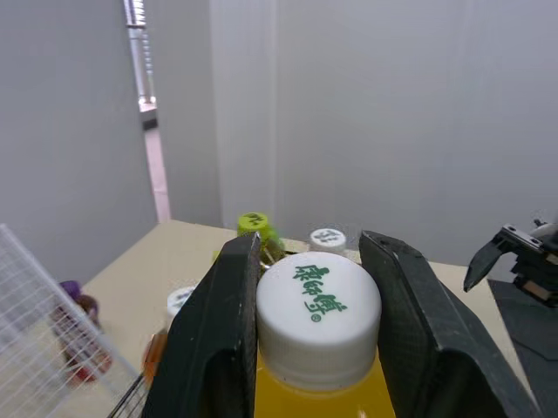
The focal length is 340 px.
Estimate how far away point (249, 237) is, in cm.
9.4
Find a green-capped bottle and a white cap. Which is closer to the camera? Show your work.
Green-capped bottle: at (255, 221), depth ≈ 33.3 cm
White cap: at (318, 304), depth ≈ 7.8 cm
Depths: 7.8 < 33.3
Closer to the camera: white cap
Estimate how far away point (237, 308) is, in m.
0.062
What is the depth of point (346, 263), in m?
0.089
